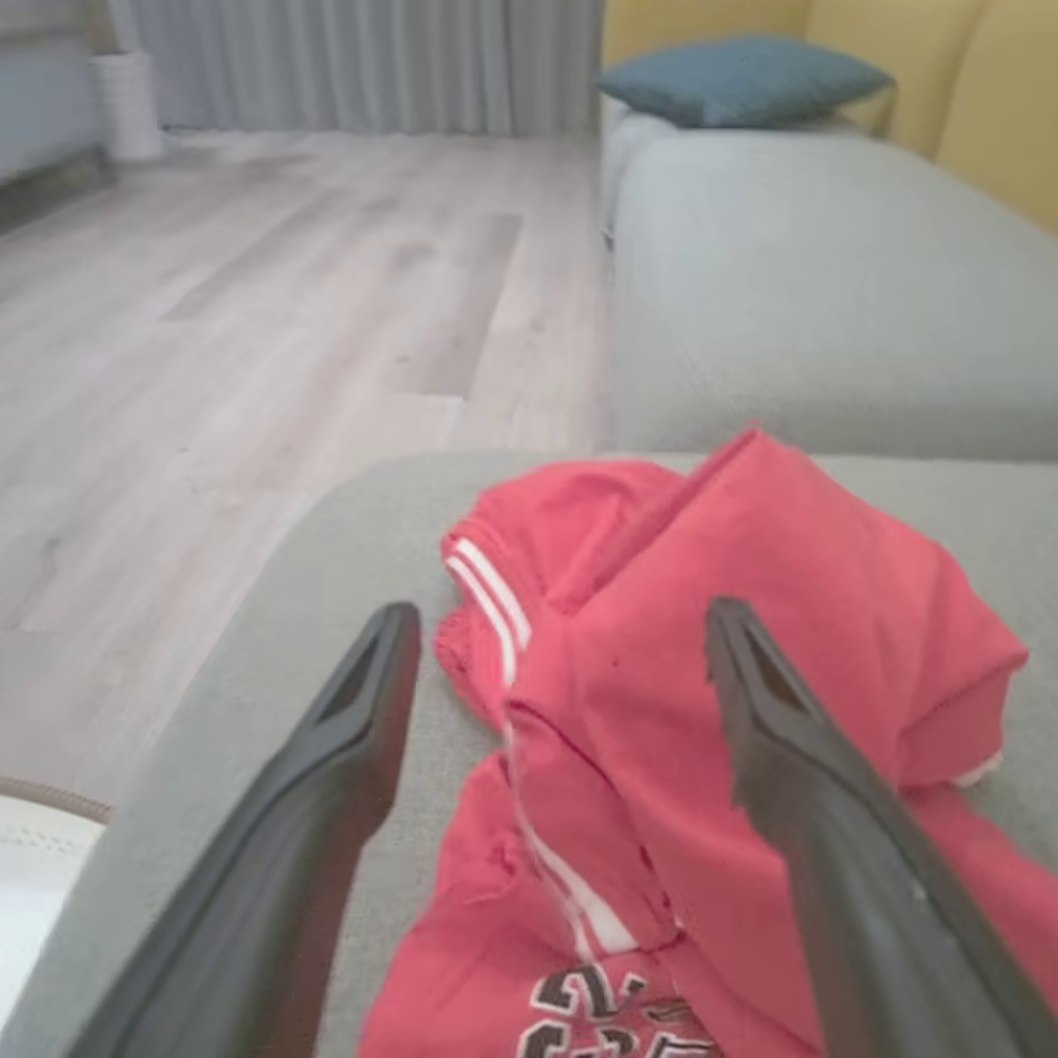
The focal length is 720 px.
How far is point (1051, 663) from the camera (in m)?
0.296
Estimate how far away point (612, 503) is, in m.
0.278
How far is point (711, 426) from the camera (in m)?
0.608
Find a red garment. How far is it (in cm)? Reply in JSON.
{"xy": [598, 942], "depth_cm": 19.5}
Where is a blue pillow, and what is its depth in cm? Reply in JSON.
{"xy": [750, 83], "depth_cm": 143.5}
